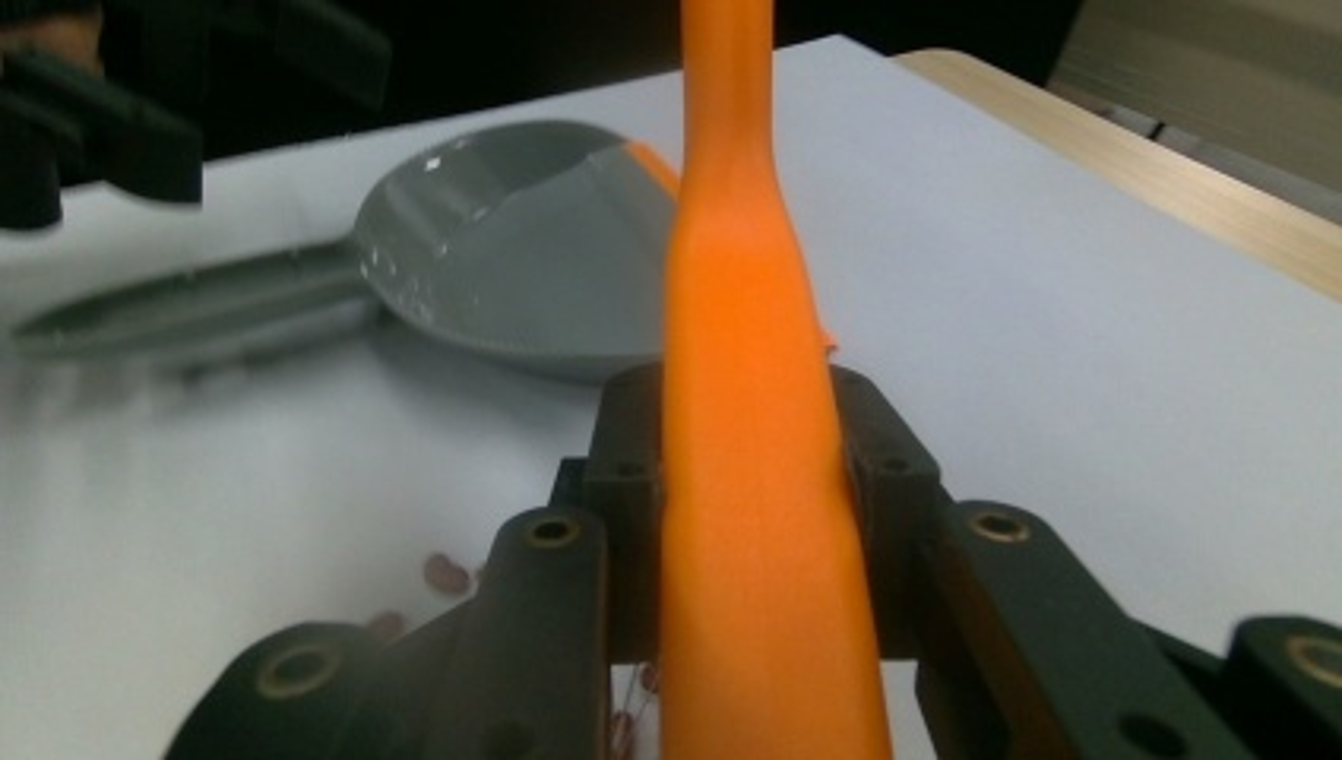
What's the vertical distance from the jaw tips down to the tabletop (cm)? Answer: 8.9 centimeters
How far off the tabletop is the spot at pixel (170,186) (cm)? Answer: 9.5 centimeters
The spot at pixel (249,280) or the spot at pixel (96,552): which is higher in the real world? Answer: the spot at pixel (249,280)
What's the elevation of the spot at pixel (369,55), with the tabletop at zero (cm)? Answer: 8.9 centimeters
